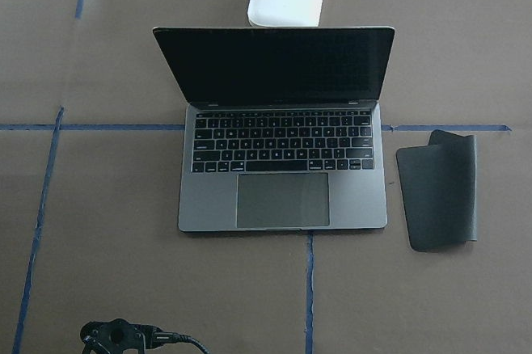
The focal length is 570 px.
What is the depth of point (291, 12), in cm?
94.5
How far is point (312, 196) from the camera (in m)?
0.85
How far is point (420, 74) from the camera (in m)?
0.94
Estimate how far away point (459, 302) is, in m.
0.80
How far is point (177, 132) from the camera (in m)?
0.89
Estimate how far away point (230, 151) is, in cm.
87.0
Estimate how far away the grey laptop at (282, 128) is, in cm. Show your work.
Real size ~ 31.1 cm
Edge pixels: (183, 128), (381, 128)
Size in the image = 381 - 183 = 198 px
Distance from the camera = focal length * real size / size in the image = 570 * 31.1 / 198 = 89.5 cm
